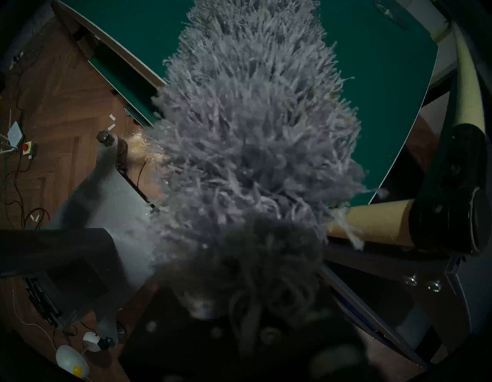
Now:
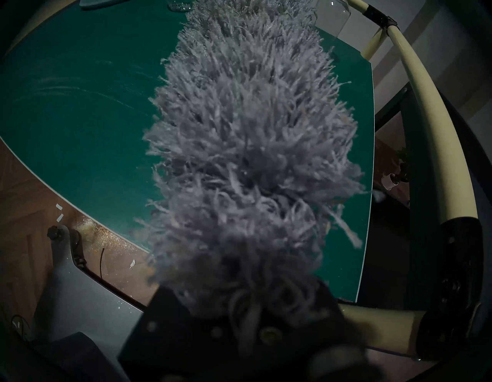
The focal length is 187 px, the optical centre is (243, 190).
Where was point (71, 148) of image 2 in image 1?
[154, 30]
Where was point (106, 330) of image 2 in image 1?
[128, 231]
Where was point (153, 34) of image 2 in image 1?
out of view
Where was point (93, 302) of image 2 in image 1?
[124, 204]
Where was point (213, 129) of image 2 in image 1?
moved
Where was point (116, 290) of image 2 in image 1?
[147, 200]
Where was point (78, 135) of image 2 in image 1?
[161, 22]
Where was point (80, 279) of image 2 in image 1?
[117, 182]
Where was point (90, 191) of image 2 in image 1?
[163, 60]
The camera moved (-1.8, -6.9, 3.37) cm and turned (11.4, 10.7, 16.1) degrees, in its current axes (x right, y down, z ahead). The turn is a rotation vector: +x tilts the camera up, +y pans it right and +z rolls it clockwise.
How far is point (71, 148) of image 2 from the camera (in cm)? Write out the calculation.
Same point in image 1: (154, 30)
Lens distortion: too large to triangulate
Estimated depth ≈ 15.1 cm
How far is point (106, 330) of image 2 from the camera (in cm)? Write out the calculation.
Same point in image 1: (128, 231)
Lens distortion: too large to triangulate
Estimated depth ≈ 57.4 cm
